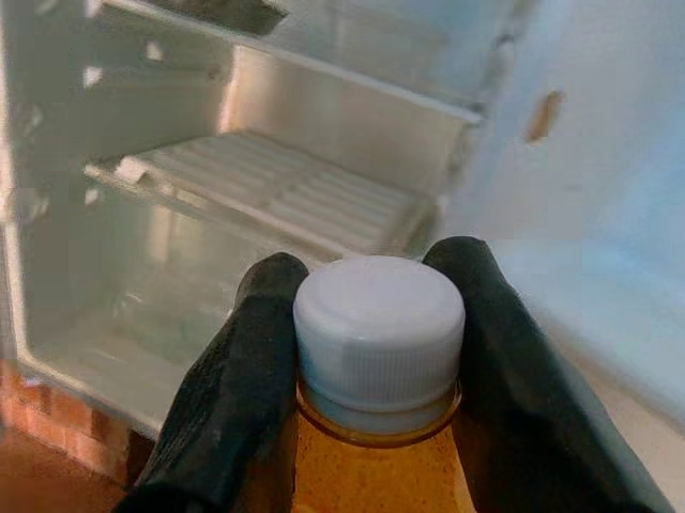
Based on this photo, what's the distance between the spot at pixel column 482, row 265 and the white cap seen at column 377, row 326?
30 mm.
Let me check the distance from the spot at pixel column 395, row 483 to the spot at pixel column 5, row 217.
460 mm.
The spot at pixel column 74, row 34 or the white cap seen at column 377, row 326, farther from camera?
The spot at pixel column 74, row 34.
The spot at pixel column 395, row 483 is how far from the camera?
72 mm.
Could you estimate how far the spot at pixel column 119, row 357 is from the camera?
513 mm.
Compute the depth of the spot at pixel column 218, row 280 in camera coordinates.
465 mm.
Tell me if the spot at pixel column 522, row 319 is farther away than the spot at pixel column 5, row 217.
No.
